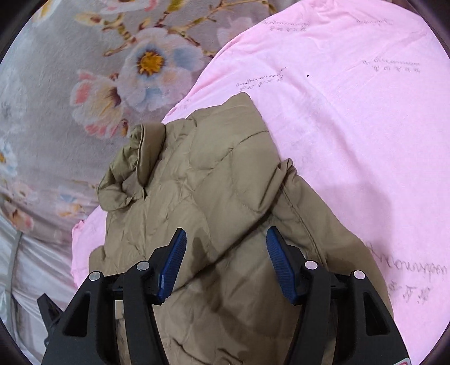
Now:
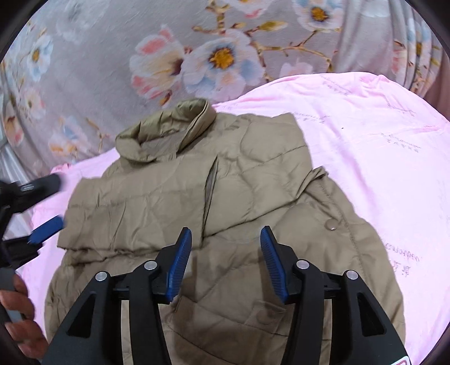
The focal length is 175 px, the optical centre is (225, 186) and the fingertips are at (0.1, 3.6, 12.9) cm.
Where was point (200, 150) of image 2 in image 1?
[159, 177]
